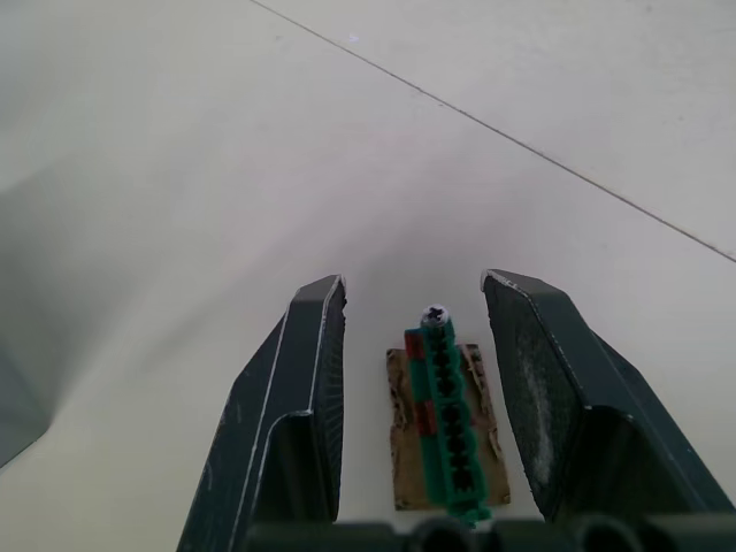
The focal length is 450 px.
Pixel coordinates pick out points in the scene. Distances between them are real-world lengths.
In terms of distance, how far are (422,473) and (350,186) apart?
0.101 meters

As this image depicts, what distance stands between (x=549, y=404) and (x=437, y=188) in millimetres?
111

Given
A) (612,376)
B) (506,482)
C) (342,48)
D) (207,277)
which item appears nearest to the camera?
(612,376)

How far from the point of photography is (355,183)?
0.546 ft

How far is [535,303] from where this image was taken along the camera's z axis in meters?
0.073

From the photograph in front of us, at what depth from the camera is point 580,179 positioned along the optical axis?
166 mm

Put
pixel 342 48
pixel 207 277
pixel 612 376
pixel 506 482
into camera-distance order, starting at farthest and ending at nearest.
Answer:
pixel 342 48, pixel 207 277, pixel 506 482, pixel 612 376

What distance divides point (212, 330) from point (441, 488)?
0.077 metres

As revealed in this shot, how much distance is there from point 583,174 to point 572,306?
115 millimetres

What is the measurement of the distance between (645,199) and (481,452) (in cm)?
11.4

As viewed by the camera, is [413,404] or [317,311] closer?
[317,311]

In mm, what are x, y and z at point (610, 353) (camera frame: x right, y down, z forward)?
(35, 12, 65)

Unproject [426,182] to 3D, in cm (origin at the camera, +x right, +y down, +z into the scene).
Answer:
(2.1, -3.4, 16.6)

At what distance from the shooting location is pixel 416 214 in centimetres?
15.7

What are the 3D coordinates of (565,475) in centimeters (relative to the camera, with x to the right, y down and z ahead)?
(2.8, 2.9, 6.3)

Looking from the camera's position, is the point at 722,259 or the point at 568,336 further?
the point at 722,259

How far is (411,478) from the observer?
10.7 centimetres

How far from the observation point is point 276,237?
152 millimetres

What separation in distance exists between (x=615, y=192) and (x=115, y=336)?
0.576ft

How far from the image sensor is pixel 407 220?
15.5 centimetres

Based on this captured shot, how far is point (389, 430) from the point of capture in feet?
0.380

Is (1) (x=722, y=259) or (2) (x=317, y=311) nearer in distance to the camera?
(2) (x=317, y=311)

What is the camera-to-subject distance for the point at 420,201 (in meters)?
0.160
